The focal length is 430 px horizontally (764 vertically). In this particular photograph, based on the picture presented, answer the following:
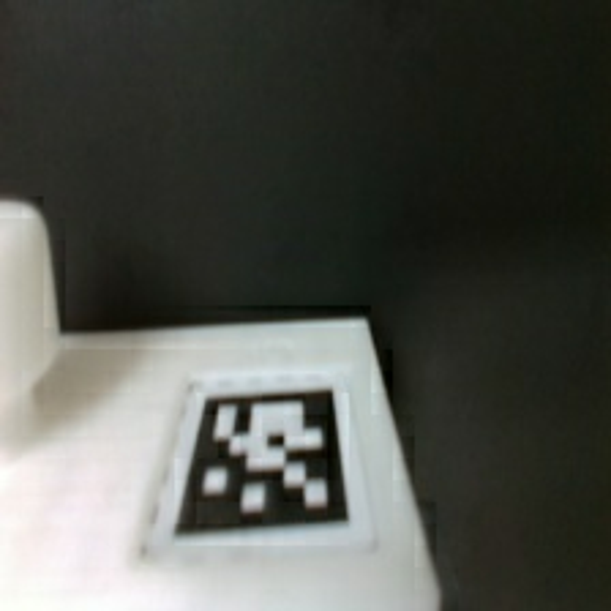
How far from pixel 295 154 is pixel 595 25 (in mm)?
57

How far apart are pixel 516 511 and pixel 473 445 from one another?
0.050 feet

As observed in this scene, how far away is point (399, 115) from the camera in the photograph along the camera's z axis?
0.262 feet

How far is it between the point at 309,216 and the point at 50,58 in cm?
4.8

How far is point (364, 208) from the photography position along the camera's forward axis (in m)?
0.08

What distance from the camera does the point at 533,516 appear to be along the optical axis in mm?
100

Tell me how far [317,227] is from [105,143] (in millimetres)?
39

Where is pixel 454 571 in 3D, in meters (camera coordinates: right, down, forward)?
(0.034, 0.036, 0.101)

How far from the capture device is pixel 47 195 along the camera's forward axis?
0.258ft

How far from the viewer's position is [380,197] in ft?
0.27

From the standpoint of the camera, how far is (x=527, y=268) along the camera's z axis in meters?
0.09

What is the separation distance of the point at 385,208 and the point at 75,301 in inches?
2.38

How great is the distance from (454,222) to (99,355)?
68 mm

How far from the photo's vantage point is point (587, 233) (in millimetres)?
87

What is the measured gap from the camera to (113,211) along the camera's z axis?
0.263 ft

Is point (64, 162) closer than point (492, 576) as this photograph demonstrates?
Yes

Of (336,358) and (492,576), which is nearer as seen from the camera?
(336,358)

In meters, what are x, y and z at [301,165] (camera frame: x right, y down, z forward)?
(-0.002, -0.014, 0.081)

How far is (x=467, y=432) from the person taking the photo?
94mm

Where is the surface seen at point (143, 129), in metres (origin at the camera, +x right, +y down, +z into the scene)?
(-0.030, -0.017, 0.077)
